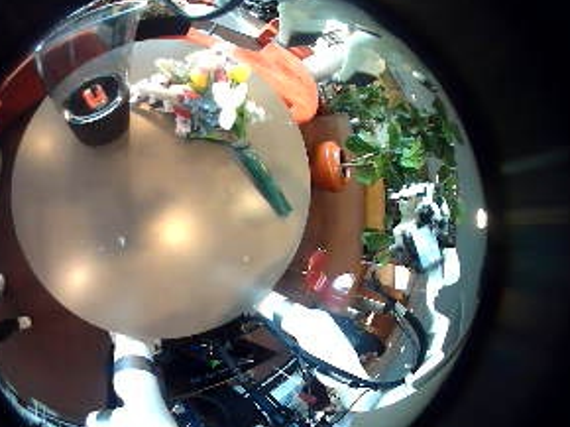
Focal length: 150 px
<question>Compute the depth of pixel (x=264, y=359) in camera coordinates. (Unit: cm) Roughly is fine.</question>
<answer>33</answer>
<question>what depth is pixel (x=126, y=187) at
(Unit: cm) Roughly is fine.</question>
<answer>16</answer>
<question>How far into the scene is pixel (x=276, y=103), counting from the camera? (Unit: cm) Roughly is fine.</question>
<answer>50</answer>
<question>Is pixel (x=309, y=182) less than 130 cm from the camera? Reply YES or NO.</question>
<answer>YES</answer>
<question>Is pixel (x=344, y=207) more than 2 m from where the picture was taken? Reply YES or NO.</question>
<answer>YES</answer>
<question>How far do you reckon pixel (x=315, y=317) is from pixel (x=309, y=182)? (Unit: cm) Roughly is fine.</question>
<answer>49</answer>
